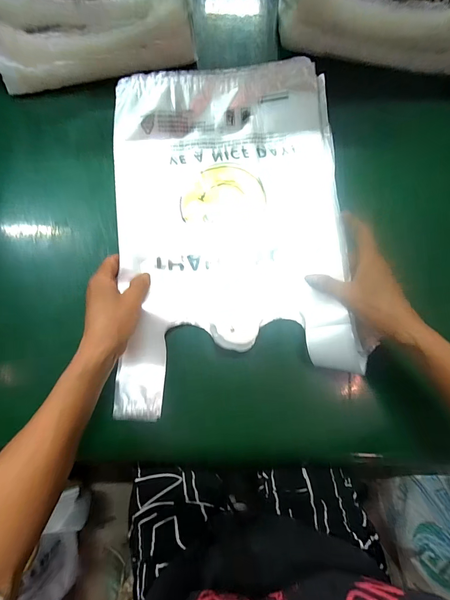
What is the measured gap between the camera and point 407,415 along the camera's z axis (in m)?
0.404

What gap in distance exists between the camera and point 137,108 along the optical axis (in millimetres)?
419

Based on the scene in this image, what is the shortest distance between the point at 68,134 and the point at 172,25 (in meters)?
0.208

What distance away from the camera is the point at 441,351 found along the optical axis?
11.76 inches

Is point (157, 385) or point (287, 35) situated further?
point (287, 35)

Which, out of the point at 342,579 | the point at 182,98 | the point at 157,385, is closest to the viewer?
the point at 342,579

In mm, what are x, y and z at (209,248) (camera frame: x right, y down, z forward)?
(-22, -73, 418)

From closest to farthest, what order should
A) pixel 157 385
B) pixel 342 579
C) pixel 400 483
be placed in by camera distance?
pixel 342 579 < pixel 157 385 < pixel 400 483

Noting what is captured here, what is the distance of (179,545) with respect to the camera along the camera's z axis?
0.435 meters

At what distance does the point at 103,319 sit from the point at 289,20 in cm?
49.2

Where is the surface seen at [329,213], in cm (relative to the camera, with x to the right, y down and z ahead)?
(14.2, -11.7, 40.0)

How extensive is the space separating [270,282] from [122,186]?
246 mm

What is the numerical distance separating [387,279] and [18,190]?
0.503 metres

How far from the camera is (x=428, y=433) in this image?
0.396m

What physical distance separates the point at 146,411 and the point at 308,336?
0.227 m

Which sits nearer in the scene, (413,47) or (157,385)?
(157,385)

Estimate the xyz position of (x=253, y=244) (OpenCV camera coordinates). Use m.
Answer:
(0.041, -0.079, 0.420)

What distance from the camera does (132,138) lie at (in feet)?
1.377

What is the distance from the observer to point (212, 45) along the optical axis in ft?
1.502

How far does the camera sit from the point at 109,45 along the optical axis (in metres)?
0.413

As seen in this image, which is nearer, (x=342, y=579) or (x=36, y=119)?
(x=342, y=579)

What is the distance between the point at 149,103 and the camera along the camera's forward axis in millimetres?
419

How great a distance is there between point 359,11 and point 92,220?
18.51 inches
